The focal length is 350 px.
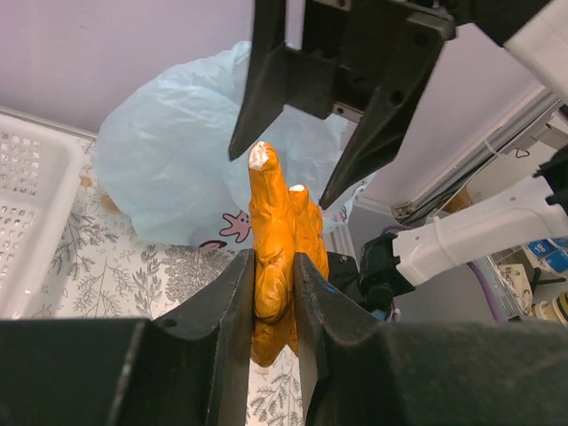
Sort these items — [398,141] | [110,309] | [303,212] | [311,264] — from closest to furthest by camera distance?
[311,264] < [303,212] < [398,141] < [110,309]

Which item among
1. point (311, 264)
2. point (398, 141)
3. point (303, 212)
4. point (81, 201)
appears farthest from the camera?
point (81, 201)

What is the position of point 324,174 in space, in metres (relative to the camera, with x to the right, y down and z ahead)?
(0.056, -0.050, 0.415)

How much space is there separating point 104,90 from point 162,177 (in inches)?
8.97

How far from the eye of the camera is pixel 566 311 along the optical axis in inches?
59.81

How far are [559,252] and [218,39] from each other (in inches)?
74.73

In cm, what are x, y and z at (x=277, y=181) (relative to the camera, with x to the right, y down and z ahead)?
(0.0, -1.5, 15.3)

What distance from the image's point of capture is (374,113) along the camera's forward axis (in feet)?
0.697

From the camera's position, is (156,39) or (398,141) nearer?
(398,141)

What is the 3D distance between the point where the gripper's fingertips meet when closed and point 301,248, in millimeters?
22

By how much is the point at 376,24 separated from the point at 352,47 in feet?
0.069

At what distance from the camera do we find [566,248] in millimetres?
1642

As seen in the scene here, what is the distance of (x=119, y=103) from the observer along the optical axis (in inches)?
22.11

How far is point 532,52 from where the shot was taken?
26.3 centimetres

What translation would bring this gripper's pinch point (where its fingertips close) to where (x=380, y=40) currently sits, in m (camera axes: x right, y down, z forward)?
(0.065, -0.127, 0.064)

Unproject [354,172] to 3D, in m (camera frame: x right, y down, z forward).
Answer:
(0.052, -0.029, 0.234)

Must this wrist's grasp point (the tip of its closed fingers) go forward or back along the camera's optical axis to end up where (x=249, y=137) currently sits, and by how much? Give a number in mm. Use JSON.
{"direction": "forward", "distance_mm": 110}

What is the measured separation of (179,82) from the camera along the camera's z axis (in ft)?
1.368

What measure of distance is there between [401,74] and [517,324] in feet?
0.648

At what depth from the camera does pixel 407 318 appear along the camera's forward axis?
0.642 meters

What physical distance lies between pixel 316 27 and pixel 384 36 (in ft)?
0.177

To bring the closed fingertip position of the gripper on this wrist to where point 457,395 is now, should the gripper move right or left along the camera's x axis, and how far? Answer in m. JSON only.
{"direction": "right", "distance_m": 0.017}

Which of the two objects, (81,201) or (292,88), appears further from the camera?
(81,201)

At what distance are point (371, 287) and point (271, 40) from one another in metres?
0.374

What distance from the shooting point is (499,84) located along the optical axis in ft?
1.974

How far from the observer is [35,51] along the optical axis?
495mm

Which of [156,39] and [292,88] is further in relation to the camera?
[156,39]
